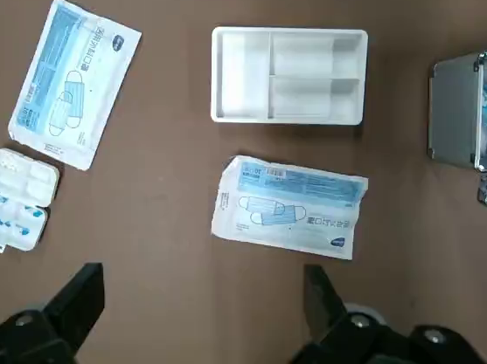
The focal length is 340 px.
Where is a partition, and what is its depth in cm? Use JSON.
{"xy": [289, 76], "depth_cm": 54.6}
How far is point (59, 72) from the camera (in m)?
0.55
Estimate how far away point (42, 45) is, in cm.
54.3
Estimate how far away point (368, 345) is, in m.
0.09
